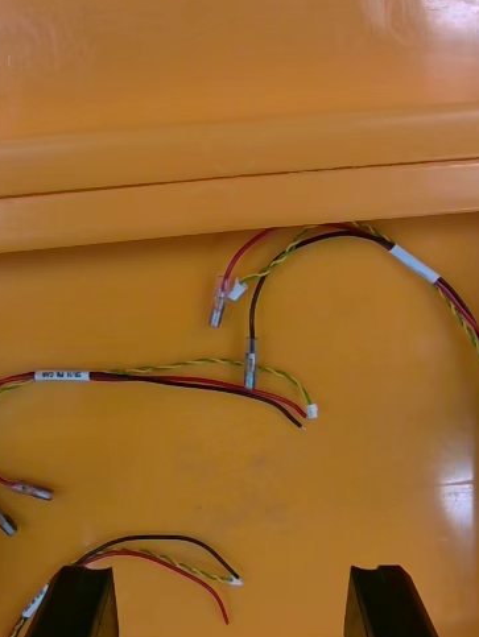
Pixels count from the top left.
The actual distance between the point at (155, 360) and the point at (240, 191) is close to 10 centimeters.
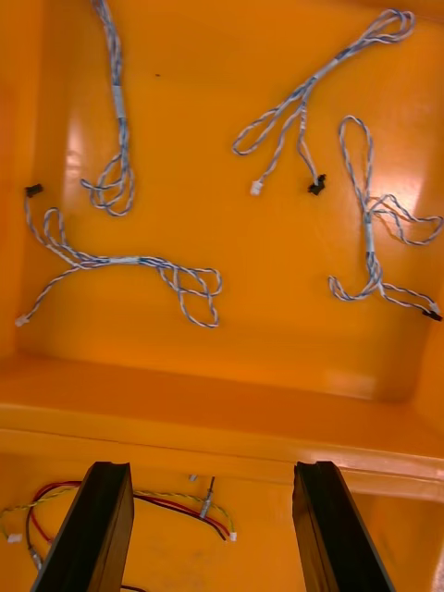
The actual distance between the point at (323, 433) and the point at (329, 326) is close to 8 centimeters.
